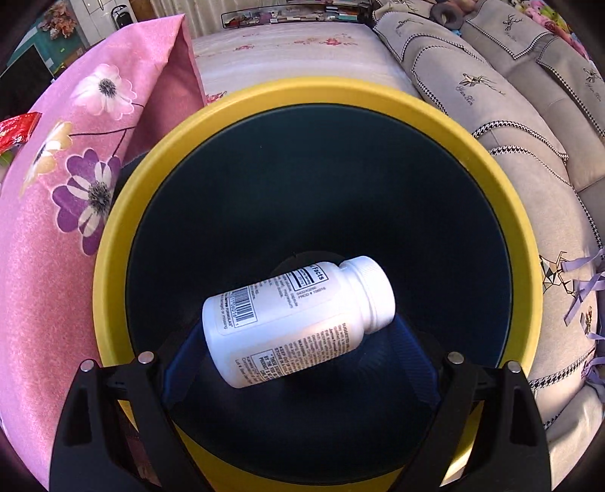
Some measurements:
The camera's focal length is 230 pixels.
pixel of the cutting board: cutting board not found
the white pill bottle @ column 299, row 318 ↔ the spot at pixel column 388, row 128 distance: 13 cm
